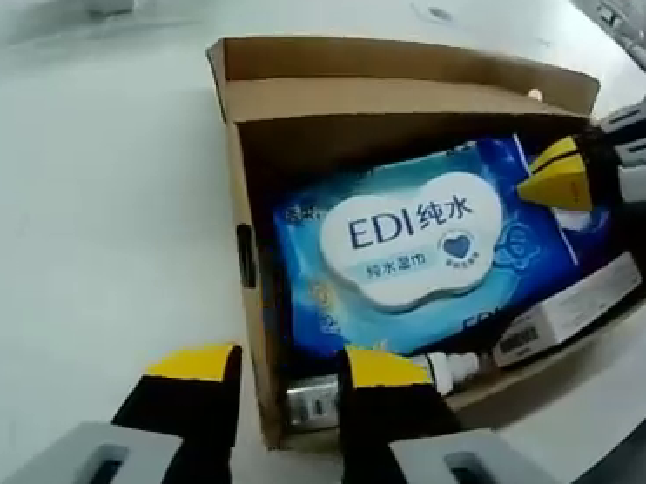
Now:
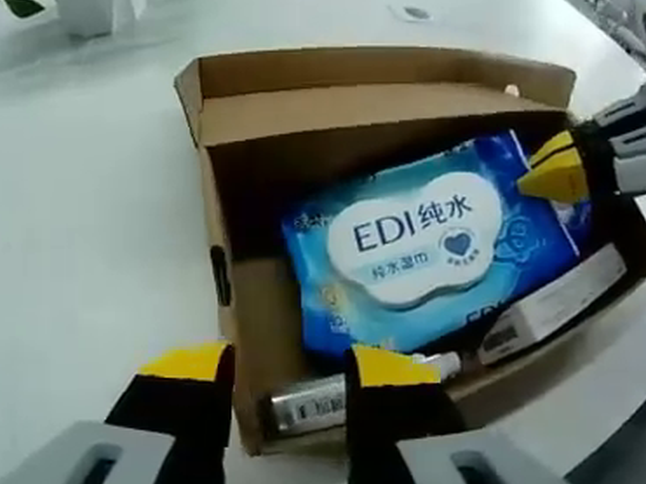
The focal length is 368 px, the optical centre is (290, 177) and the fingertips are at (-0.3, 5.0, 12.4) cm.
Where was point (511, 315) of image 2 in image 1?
[530, 317]
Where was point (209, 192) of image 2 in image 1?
[237, 168]
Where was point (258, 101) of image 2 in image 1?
[283, 85]
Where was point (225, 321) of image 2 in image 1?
[250, 303]
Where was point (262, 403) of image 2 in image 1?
[278, 394]
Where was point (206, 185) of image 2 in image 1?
[234, 161]
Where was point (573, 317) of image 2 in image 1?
[590, 323]
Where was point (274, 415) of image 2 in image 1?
[289, 408]
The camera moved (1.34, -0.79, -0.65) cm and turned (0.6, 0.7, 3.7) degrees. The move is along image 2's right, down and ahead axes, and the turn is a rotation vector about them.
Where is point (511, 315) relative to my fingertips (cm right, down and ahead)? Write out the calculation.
Match in image 1: (530, 317)
Lens distortion: too large to triangulate
Depth: about 17.1 cm
Right of the camera: about 12.5 cm
Down from the camera: about 7.9 cm
From the fingertips = (right, down, depth) - fingertips = (12.5, 7.9, 17.1) - (-0.3, 5.0, 12.4) = (12.8, 2.9, 4.7) cm
Would the fingertips close on that exact spot? no
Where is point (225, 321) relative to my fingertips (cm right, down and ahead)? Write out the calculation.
Match in image 1: (250, 303)
Lens distortion: too large to triangulate
Depth: about 14.2 cm
Right of the camera: about -2.7 cm
Down from the camera: about 5.9 cm
From the fingertips = (right, down, depth) - fingertips = (-2.7, 5.9, 14.2) - (-0.3, 5.0, 12.4) = (-2.4, 0.9, 1.8) cm
Would the fingertips close on that exact spot? no
